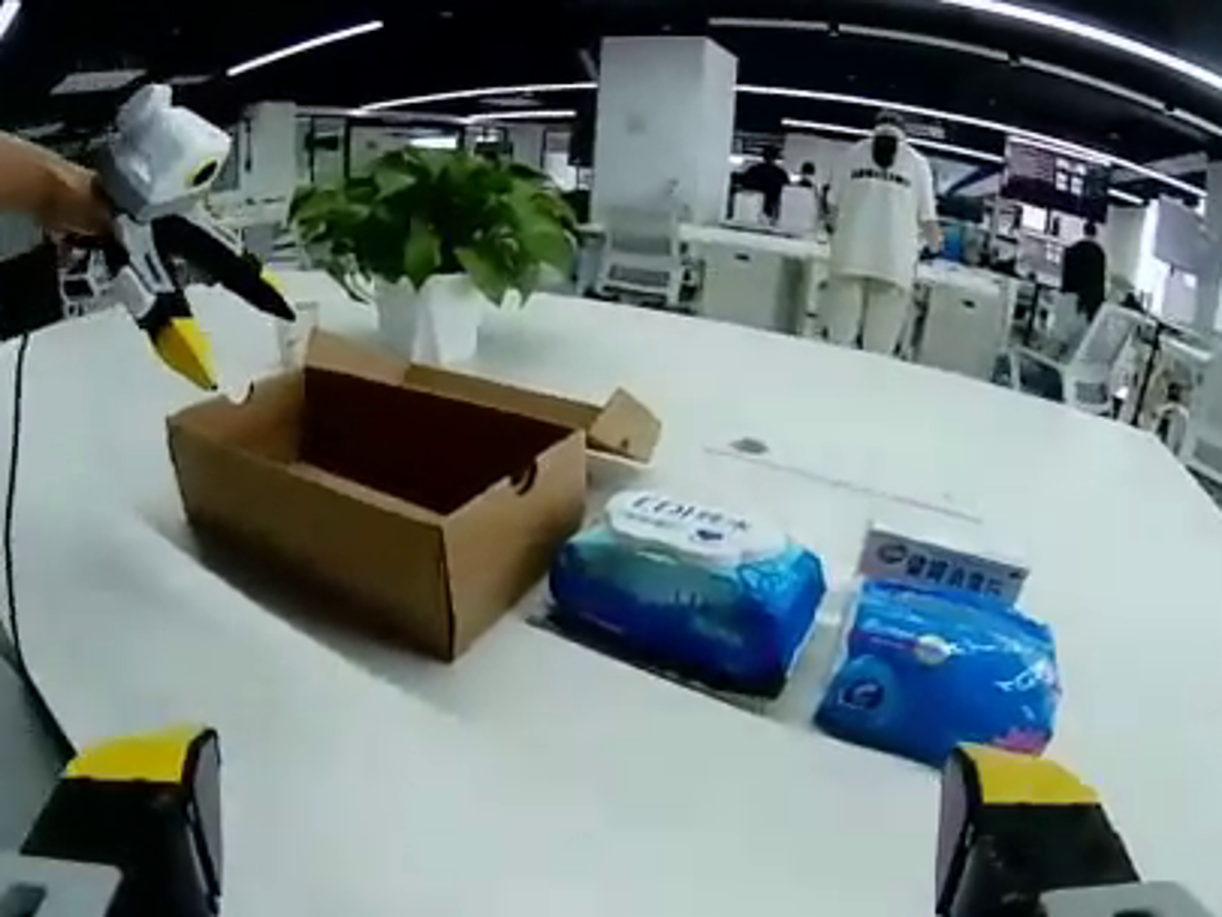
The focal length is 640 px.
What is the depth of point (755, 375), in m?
0.883
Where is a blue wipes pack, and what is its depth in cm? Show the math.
Pixel: (692, 592)
Edge pixels: (562, 548), (809, 627)
Span in the image = sqrt((809 - 562)^2 + (627 - 548)^2) = 259 px
Physical span: about 14.7 cm
Distance from the camera = focal length * physical span / span in the image = 640 * 14.7 / 259 = 36.3 cm
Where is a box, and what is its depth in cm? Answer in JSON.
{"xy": [927, 547], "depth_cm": 36.0}
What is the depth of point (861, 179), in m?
2.401
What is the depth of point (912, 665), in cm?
27.8
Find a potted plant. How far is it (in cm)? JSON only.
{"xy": [432, 233], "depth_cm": 71.8}
